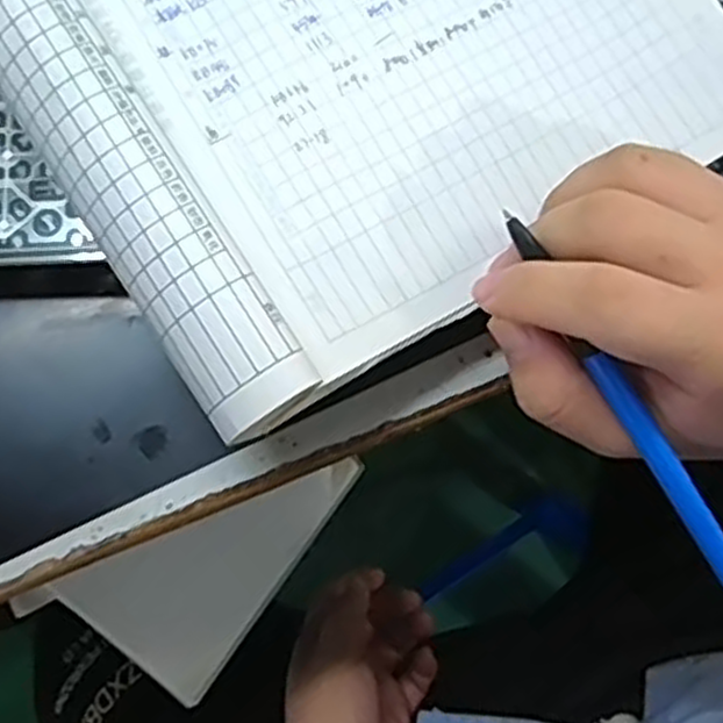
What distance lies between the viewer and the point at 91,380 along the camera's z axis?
31.0 cm

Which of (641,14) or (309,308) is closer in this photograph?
(309,308)

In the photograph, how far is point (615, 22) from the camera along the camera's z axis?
0.990 ft

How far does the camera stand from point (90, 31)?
266mm

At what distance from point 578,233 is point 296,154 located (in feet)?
0.315

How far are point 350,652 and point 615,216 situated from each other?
0.341m

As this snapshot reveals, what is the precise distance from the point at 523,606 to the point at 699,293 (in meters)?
0.947

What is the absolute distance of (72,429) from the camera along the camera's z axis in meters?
0.308

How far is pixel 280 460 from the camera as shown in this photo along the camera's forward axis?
12.08 inches

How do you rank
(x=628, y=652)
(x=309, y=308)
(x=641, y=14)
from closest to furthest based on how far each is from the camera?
(x=309, y=308)
(x=641, y=14)
(x=628, y=652)

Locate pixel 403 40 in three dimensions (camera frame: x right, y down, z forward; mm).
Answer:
(14, -111, 295)

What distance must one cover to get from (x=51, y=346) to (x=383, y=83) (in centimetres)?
14.8

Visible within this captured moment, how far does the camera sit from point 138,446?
1.010 feet

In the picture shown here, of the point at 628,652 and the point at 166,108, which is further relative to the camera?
the point at 628,652

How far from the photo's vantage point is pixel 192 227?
10.00 inches

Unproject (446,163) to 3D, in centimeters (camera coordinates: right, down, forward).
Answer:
(2.8, -6.7, 29.1)

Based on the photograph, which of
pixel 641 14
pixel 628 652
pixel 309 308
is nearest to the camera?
pixel 309 308

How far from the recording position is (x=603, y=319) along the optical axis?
23.1cm

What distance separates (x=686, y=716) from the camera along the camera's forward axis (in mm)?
440

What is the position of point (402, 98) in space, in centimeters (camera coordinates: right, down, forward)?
(1.4, -9.0, 29.2)

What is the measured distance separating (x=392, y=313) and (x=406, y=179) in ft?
0.152

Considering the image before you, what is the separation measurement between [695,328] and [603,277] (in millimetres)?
27
